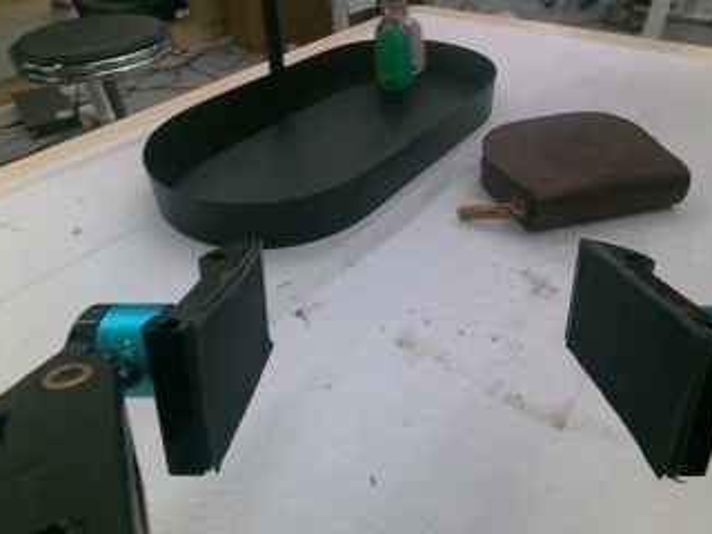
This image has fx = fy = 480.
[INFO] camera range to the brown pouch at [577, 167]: 10.7 inches
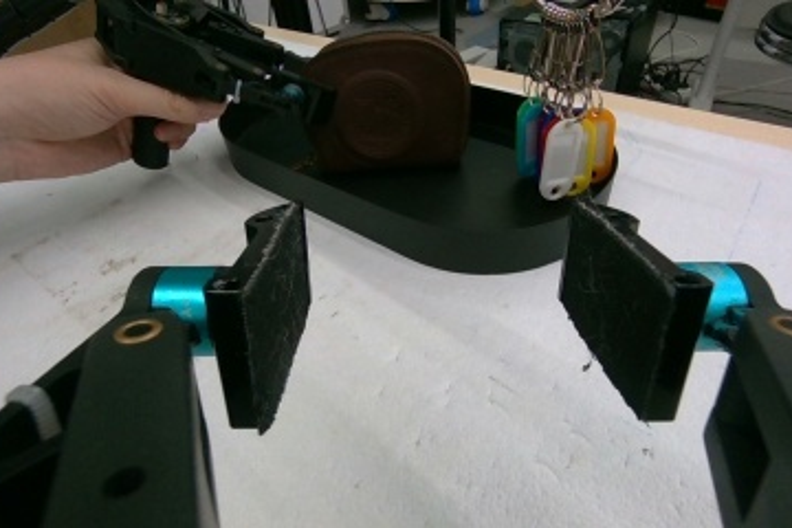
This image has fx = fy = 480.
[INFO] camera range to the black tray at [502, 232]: 9.1 inches
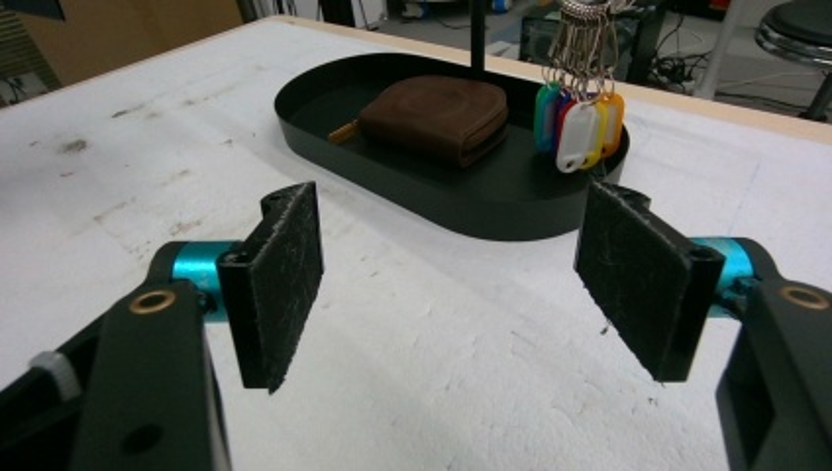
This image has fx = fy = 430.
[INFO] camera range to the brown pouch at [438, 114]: 12.5 inches
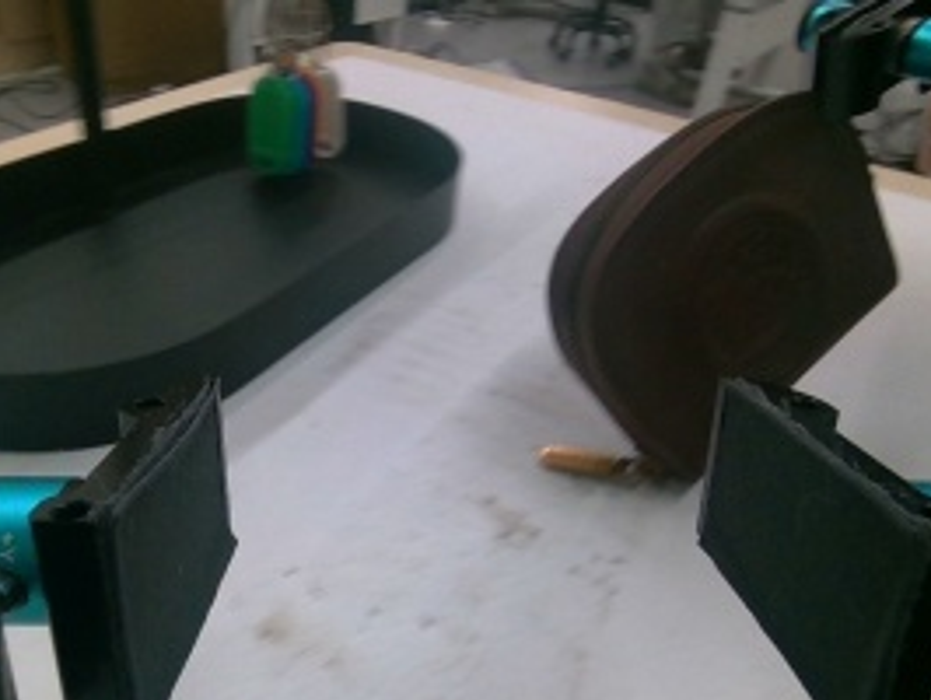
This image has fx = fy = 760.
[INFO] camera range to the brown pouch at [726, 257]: 8.7 inches
